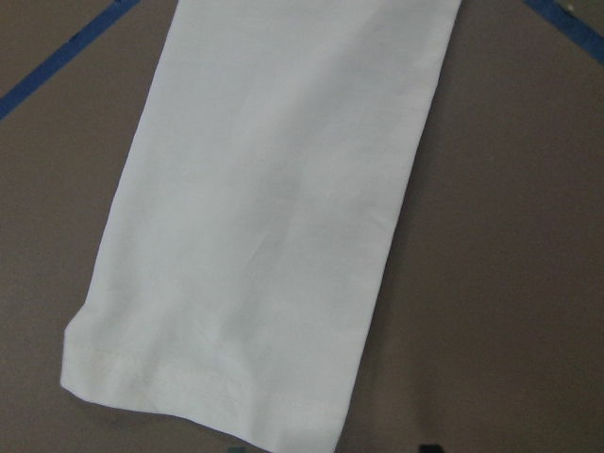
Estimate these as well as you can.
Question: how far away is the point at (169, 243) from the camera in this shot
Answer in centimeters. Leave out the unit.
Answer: 18.7

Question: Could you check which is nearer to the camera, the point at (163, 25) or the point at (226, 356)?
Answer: point at (226, 356)

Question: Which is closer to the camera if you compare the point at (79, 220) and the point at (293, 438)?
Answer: point at (293, 438)

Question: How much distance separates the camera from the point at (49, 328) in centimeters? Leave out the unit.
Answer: 18.6

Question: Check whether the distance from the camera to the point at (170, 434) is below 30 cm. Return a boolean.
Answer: True

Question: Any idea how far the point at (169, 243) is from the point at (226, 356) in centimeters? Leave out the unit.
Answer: 5.3

